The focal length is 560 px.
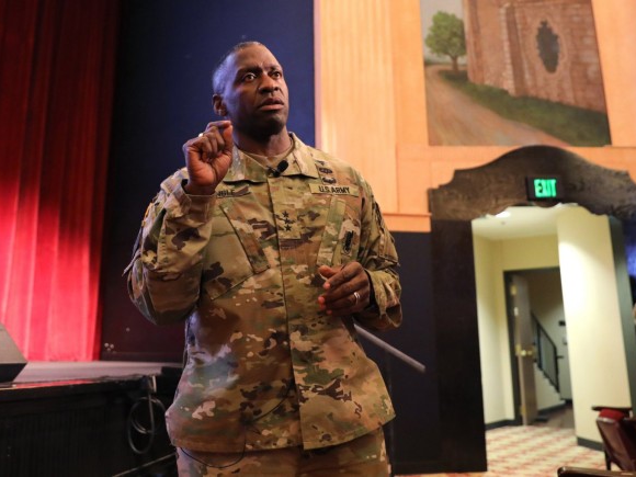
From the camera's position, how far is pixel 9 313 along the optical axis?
3.62m

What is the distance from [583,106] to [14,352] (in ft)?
17.4

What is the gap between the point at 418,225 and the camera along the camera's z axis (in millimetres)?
4685

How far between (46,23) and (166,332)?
2.42 meters

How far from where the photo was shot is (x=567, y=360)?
32.0 ft

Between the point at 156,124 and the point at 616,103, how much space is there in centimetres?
430

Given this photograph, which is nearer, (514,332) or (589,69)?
(589,69)

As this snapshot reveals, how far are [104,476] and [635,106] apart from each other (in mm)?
5489

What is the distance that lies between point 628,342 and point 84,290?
15.0 feet

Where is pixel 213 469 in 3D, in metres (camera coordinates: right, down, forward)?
(-0.16, 0.36, 0.88)

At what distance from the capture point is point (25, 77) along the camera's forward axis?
385 centimetres

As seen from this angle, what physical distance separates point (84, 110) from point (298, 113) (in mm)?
1669

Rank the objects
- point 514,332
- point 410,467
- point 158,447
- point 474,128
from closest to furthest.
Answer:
point 158,447, point 410,467, point 474,128, point 514,332

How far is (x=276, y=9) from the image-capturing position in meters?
4.87

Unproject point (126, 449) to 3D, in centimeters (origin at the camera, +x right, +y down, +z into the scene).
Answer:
(-79, 87, 232)

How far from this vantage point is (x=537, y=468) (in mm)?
4366

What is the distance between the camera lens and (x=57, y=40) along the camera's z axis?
4231mm

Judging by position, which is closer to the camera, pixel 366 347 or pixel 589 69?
pixel 366 347

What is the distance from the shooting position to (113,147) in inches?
180

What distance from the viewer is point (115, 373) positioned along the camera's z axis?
362 cm

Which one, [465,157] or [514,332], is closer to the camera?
[465,157]

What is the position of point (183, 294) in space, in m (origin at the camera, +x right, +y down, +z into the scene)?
(-0.22, 0.09, 0.92)

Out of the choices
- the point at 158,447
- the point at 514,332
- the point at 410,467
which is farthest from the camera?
the point at 514,332
